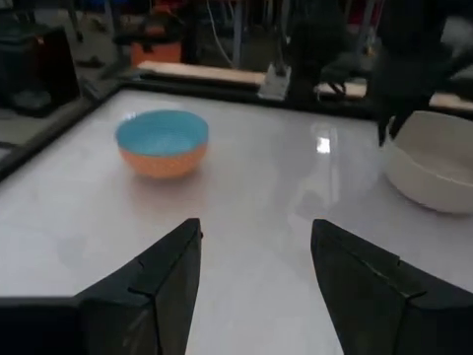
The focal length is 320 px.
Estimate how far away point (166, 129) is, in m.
0.478
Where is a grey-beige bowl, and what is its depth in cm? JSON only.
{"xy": [463, 163], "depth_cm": 46.2}
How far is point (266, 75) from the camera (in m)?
0.709
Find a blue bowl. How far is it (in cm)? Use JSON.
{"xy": [164, 143], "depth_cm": 47.1}
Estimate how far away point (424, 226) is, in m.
0.388
